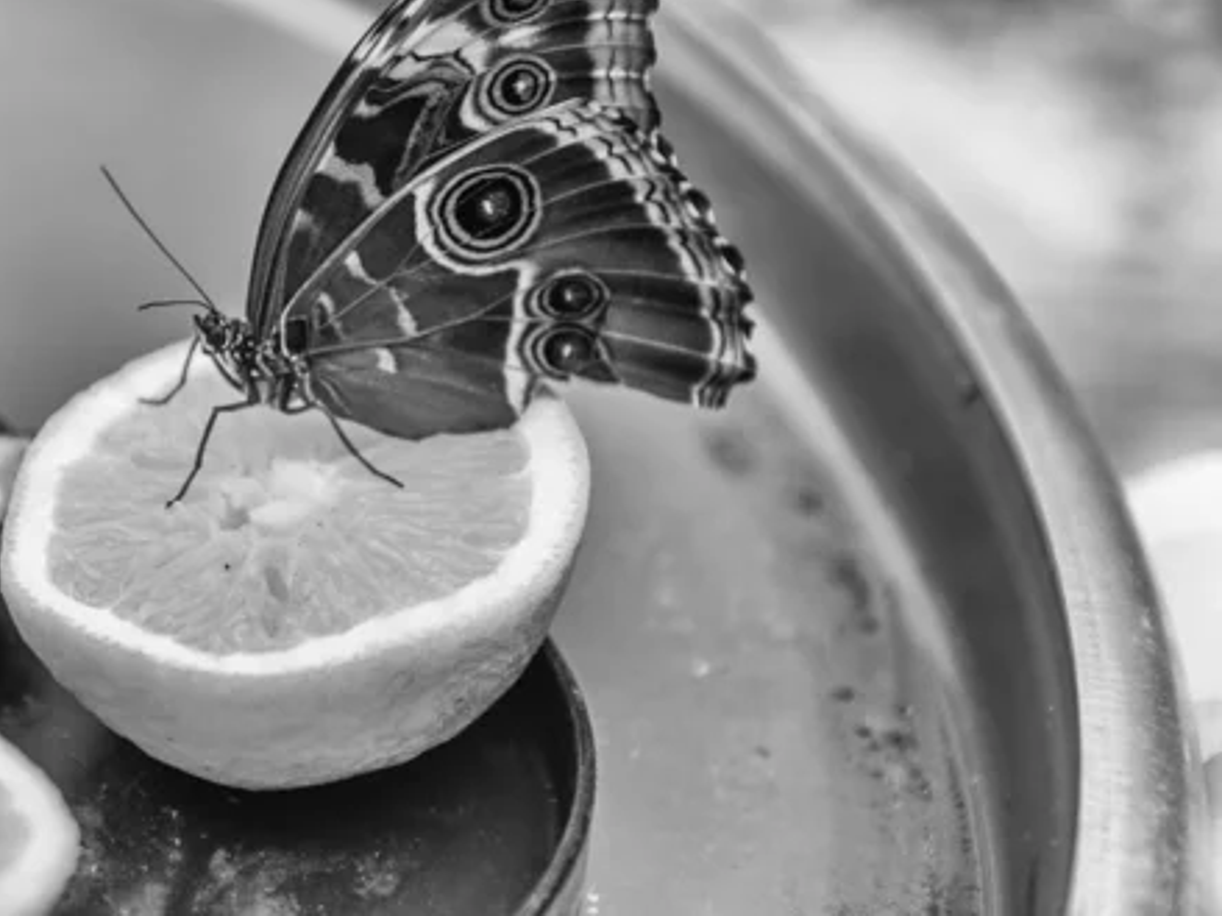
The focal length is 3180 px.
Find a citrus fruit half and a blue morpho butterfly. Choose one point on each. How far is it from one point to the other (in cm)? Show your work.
Citrus fruit half: at (285, 572), depth ≈ 40.1 cm
Blue morpho butterfly: at (491, 204), depth ≈ 41.5 cm
Offset across the image ≈ 5.4 cm
Depth offset = 41.5 − 40.1 = 1.4 cm
Total distance = √(offset across the image² + depth offset²) = √(5.4² + 1.4²) = 5.6 cm
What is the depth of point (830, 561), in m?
0.446
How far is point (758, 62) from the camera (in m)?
0.500
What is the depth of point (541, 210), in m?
0.416
